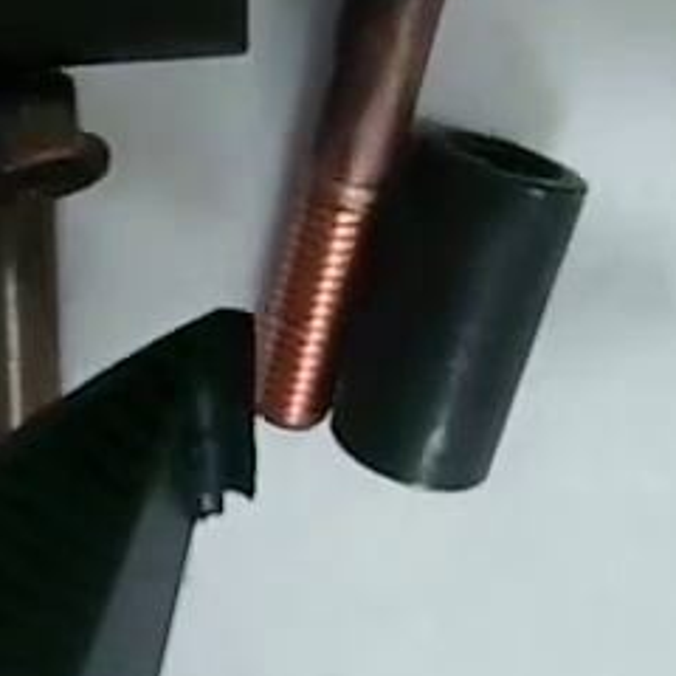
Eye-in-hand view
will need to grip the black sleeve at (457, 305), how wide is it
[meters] About 0.018 m.
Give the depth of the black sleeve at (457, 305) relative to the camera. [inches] 5.0 in or so.
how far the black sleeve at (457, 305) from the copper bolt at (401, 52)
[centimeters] Close to 2.6 cm.
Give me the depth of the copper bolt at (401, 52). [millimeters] 125 mm, roughly.
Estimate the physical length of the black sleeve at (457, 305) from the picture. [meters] Maybe 0.037 m.
